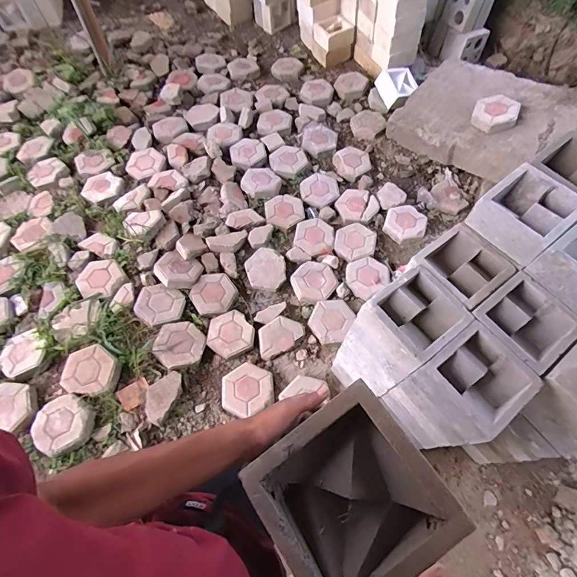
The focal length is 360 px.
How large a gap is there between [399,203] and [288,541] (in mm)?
1729

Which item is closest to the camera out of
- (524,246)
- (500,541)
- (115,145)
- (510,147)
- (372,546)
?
(372,546)

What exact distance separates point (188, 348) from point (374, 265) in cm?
93.0

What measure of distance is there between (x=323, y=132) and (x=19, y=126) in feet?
5.546

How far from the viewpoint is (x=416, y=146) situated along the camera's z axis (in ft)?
6.594

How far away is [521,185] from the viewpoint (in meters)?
0.969

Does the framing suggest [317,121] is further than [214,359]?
Yes

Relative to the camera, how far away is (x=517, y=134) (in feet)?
5.731

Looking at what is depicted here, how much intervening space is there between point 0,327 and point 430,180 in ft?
7.163

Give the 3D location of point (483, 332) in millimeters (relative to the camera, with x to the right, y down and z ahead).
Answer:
(475, 106, 868)

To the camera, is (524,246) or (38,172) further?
(38,172)

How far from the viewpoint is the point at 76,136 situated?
76.93 inches

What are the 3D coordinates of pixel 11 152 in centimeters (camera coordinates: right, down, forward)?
(-146.9, -72.0, 189.3)

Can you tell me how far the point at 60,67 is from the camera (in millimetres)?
2163

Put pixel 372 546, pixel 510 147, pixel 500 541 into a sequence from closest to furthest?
pixel 372 546, pixel 500 541, pixel 510 147

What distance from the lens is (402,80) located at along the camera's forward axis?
218.6cm

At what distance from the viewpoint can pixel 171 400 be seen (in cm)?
136.4

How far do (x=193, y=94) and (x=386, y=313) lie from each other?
2.136m

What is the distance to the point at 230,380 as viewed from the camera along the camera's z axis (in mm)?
1430

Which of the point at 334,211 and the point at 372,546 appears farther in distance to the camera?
the point at 334,211

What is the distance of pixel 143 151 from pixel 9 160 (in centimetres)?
69.4

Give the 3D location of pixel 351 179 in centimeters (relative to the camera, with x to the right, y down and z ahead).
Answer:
(34.6, -60.3, 197.6)

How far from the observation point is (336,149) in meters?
2.065
